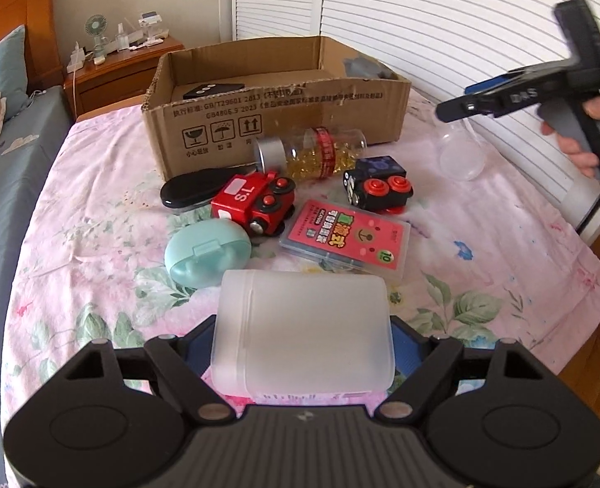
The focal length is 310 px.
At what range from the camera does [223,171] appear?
260 mm

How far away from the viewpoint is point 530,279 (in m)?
0.202

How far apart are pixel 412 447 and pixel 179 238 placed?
0.187 metres

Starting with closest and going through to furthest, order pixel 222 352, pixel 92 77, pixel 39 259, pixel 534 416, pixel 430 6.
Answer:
pixel 534 416 < pixel 222 352 < pixel 39 259 < pixel 430 6 < pixel 92 77

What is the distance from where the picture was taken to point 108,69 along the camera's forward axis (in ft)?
2.629

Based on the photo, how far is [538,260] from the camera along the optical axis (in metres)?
0.215

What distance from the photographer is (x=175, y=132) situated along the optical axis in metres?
0.227

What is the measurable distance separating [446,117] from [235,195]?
0.185 metres

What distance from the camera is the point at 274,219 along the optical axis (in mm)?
214

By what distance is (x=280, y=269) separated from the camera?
20.8 cm

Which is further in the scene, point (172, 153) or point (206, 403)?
point (172, 153)

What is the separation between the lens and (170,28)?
43.78 inches

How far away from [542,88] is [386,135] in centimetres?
17.7

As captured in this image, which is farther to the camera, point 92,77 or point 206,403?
point 92,77

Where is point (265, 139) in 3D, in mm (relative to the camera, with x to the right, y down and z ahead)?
(-28, -86, 243)

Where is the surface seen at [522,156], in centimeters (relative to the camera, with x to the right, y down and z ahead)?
(38.9, -15.5, 42.2)

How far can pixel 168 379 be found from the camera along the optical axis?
67 mm

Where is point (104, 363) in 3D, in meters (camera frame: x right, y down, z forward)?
(-0.055, 0.034, 0.070)

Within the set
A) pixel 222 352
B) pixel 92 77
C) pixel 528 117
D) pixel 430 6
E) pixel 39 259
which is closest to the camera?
pixel 222 352

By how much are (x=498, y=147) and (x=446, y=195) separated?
12.65 inches

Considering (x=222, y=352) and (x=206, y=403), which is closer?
(x=206, y=403)

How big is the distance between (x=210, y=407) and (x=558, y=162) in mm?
563

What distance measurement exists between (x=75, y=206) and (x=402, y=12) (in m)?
0.671
